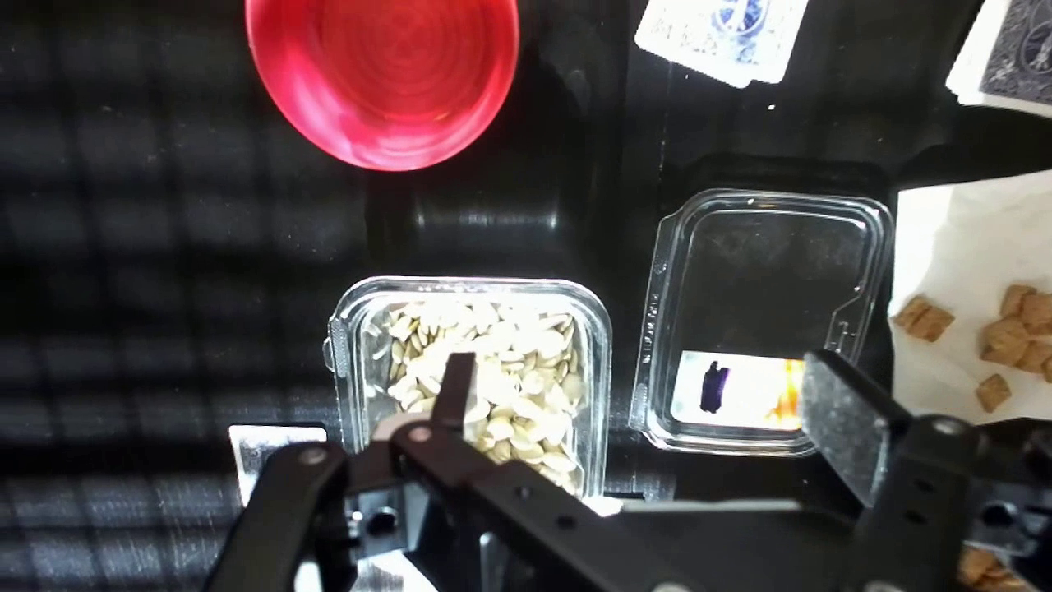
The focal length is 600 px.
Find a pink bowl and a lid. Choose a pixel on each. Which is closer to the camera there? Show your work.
Pink bowl: pixel (394, 81), depth ≈ 32.3 cm
Lid: pixel (768, 271), depth ≈ 36.0 cm
Comparison: 32.3 < 36.0
Answer: pink bowl
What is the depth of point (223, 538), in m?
0.459
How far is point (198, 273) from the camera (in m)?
0.371
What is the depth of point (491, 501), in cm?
8.8
